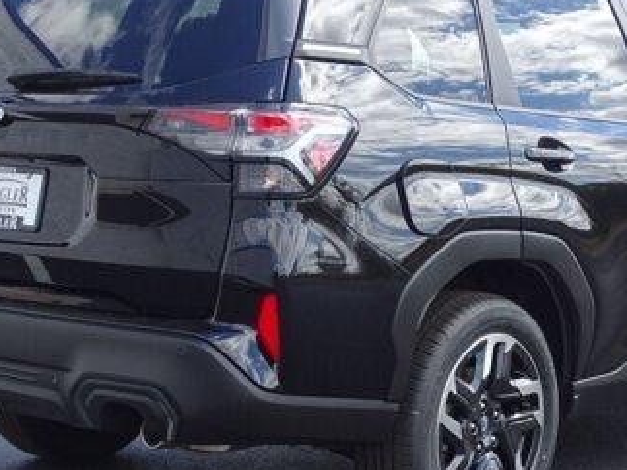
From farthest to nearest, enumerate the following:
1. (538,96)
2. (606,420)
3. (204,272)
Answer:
1. (606,420)
2. (538,96)
3. (204,272)

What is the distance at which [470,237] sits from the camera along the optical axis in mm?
3844

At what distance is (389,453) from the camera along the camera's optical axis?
12.3ft

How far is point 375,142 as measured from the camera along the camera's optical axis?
3655mm

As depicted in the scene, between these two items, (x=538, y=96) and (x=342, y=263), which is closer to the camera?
(x=342, y=263)

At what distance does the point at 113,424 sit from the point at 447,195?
1094mm

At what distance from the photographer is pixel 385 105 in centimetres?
373

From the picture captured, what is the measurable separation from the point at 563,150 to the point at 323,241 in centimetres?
107

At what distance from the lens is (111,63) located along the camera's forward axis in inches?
147

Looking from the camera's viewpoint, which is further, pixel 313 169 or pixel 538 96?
pixel 538 96

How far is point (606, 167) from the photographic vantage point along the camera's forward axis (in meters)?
4.38

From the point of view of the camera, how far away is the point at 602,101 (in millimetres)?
4595

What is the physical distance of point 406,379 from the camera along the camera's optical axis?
147 inches

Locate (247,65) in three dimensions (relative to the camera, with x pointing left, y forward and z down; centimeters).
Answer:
(17, 356, -44)

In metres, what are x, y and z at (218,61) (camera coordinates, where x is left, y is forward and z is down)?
(0.25, 3.60, -0.45)

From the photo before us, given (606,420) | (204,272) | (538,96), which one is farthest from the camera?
(606,420)

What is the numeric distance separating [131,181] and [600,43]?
6.33 ft

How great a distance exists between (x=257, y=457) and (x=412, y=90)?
6.00 feet

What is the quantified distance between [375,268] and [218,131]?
0.55 metres

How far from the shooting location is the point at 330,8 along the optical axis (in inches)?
147

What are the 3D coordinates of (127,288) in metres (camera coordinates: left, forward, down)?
(0.48, 3.57, 0.14)

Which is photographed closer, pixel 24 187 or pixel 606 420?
pixel 24 187

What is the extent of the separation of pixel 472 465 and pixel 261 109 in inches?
49.8
